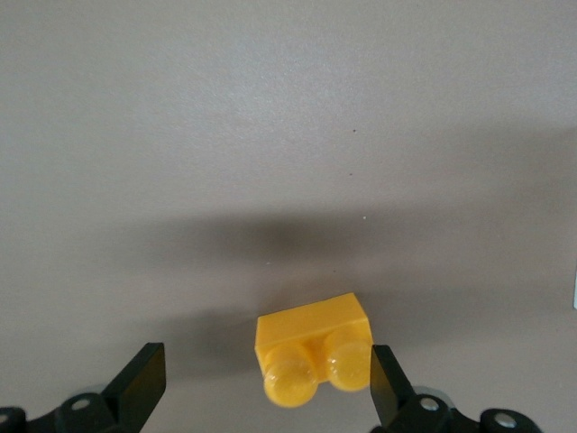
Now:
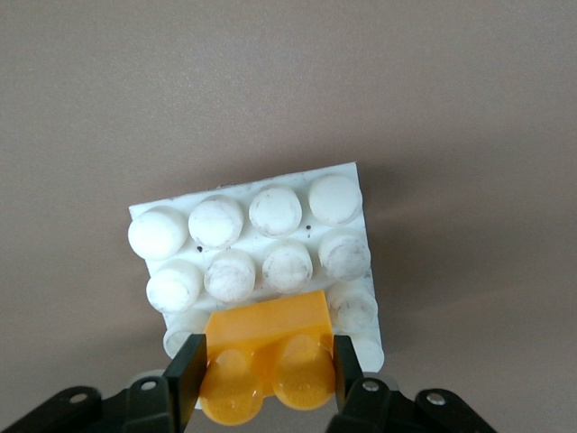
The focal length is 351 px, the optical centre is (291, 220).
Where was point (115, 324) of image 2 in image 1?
[529, 228]
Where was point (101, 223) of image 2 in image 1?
[556, 124]
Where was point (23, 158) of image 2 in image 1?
[516, 48]
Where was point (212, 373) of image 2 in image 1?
moved
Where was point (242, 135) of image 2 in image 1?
out of view
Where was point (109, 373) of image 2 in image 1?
[503, 279]
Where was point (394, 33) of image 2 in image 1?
out of view
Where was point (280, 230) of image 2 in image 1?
out of view
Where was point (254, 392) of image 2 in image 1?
moved
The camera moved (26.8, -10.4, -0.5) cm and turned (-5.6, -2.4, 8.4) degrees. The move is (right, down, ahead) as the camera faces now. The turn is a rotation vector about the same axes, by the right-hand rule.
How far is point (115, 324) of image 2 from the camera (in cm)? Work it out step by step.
Same point in image 1: (529, 228)
Lens distortion: small
Without the rotation = (529, 228) rotated by (5.6, 2.4, -8.4) degrees = (549, 156)
Disparity in x = 549 - 115 = 434 px
Pixels from centre = 549 - 291 = 258 px
Depth = (focal length * move right - pixels from centre * move ahead) / disparity = (351 * 26.8 - 258 * (-0.5)) / 434 = (9406.8 - (-129)) / 434 = 9535.8 / 434 = 22.0 cm
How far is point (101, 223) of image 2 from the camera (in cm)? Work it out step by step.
Same point in image 1: (556, 124)
Lens distortion: small
Without the rotation = (556, 124) rotated by (5.6, 2.4, -8.4) degrees = (570, 40)
Disparity in x = 570 - 101 = 469 px
Pixels from centre = 570 - 291 = 279 px
Depth = (focal length * move right - pixels from centre * move ahead) / disparity = (351 * 26.8 - 279 * (-0.5)) / 469 = (9406.8 - (-139.5)) / 469 = 9546.3 / 469 = 20.4 cm
